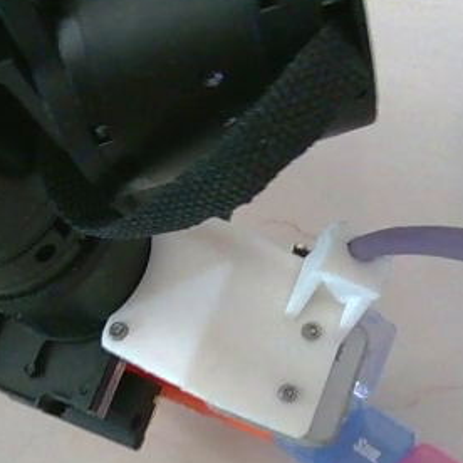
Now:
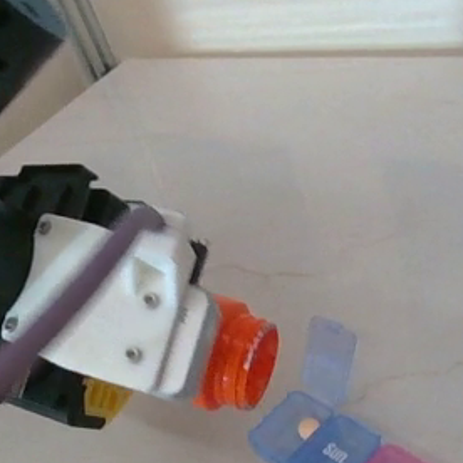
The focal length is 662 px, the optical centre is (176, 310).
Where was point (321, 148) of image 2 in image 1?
[402, 99]
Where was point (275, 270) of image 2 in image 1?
hidden
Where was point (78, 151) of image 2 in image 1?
hidden
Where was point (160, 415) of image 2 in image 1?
hidden
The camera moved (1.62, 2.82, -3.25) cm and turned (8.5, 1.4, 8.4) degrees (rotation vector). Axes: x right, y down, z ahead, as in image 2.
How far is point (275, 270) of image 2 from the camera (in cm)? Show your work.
In image 1: hidden, so can't triangulate
Depth by eye ~ 44.3 cm
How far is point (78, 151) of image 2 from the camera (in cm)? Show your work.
In image 1: hidden, so can't triangulate
Depth by eye ~ 69.8 cm
